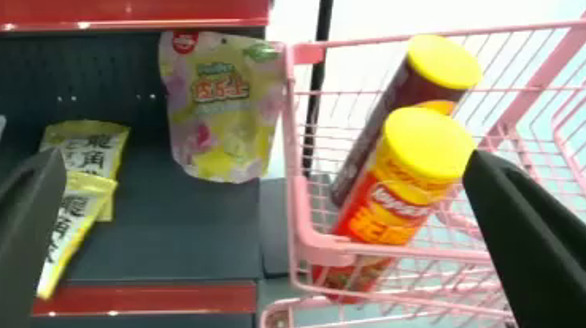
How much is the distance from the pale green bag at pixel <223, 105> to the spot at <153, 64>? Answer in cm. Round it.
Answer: 13 cm
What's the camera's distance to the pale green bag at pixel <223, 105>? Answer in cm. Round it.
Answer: 69 cm
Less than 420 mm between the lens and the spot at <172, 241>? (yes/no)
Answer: No
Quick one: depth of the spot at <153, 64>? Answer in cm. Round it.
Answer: 73 cm
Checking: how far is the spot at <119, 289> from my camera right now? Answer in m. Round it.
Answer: 0.62 m
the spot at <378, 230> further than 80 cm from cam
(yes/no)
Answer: No
